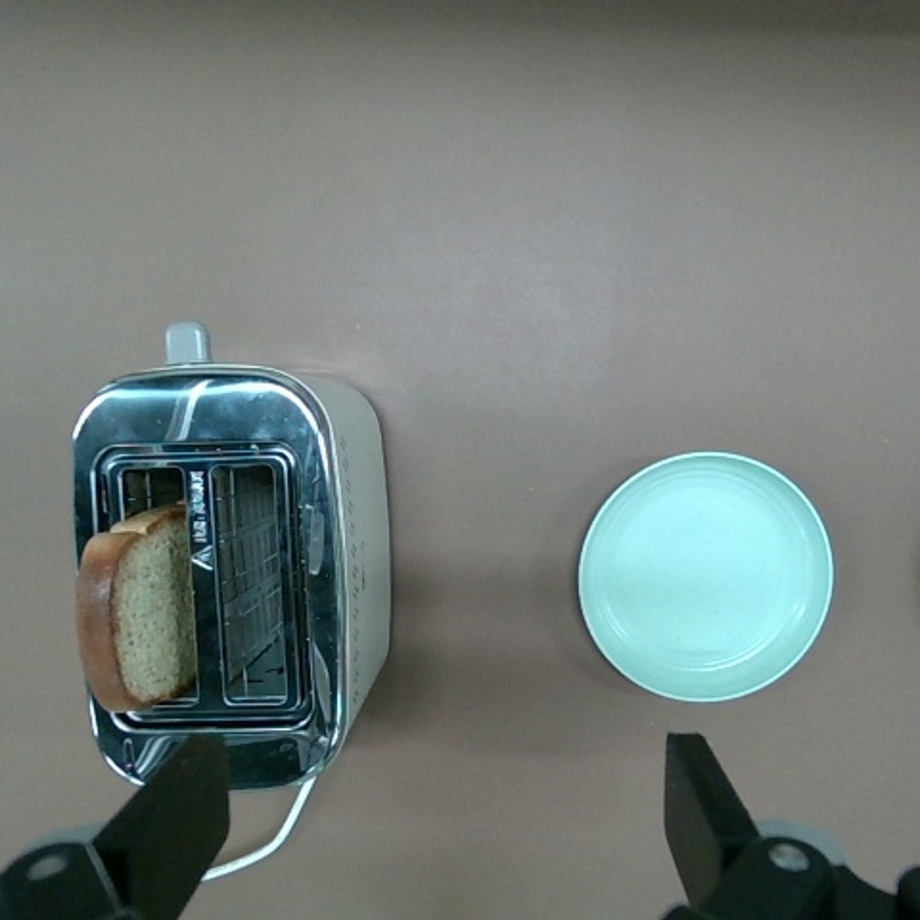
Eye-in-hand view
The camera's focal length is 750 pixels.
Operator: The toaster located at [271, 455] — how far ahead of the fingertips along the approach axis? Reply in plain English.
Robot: The approach-axis offset between the TCP and the toaster located at [271, 455] is 9.9 in.
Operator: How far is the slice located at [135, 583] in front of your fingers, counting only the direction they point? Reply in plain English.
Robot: The remaining forward travel before the fingers are even with the slice located at [135, 583] is 8.9 in.
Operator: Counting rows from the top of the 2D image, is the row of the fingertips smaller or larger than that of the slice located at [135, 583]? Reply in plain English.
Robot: The row number is larger for the fingertips.
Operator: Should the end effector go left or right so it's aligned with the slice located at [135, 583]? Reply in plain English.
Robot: The side of the gripper that the slice located at [135, 583] is on is the left.
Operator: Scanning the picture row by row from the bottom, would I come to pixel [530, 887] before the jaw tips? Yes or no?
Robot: Yes.
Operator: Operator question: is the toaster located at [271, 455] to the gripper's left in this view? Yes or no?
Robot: Yes
